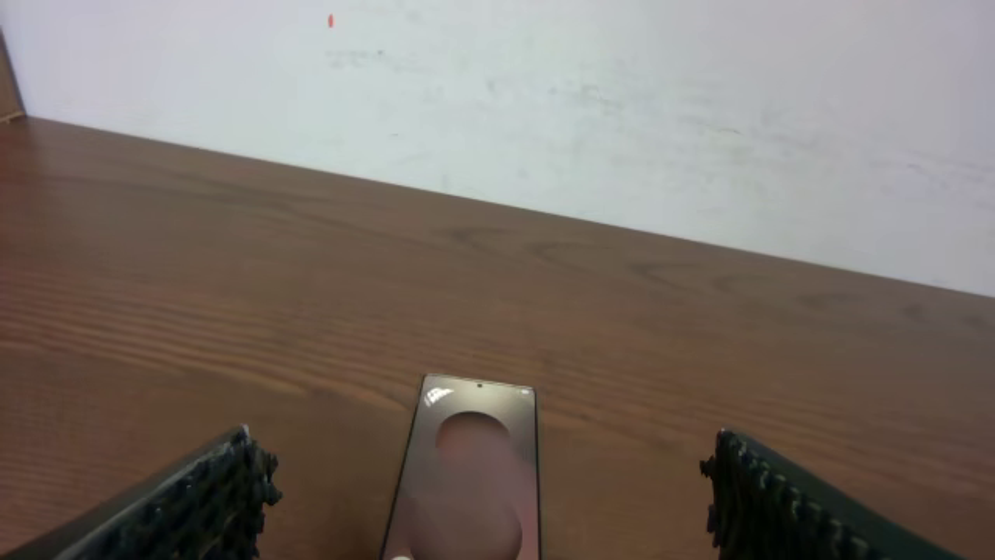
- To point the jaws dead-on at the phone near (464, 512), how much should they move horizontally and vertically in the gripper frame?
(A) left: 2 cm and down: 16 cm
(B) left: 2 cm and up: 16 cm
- (A) left: 2 cm and down: 16 cm
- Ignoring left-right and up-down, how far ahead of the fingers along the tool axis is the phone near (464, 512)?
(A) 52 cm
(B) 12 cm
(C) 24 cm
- (B) 12 cm
